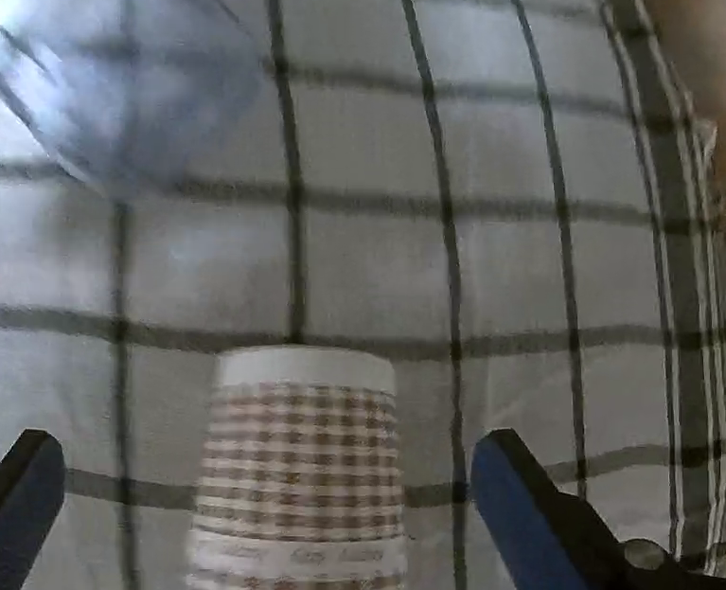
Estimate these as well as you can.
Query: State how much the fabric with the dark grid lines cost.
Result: Can't tell from the photo
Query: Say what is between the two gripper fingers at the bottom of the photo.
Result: A brown-checked paper cup
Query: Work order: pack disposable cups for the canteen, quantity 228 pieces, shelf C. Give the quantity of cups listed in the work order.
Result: 228 pieces
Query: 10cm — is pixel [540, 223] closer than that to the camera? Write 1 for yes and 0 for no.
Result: 0
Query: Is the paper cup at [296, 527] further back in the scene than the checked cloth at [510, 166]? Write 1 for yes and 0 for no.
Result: 0
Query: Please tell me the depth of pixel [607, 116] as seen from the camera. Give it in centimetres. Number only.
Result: 26
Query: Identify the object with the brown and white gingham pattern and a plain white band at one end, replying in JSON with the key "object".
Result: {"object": "paper cup"}
